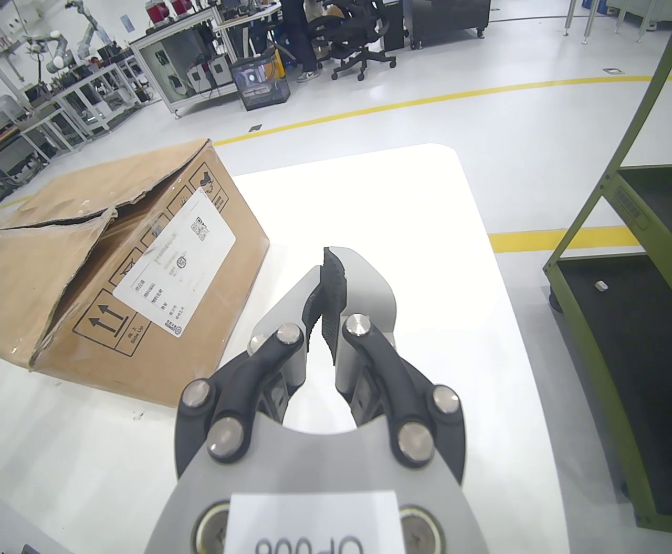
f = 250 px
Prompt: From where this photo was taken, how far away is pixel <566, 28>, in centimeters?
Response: 210.2

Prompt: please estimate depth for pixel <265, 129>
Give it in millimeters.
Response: 2189

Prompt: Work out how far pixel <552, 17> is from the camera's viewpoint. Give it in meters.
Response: 2.494

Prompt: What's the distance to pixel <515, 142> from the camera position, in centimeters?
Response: 132.1

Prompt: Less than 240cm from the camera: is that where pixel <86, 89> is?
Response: no

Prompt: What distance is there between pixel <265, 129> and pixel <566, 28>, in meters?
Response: 3.152

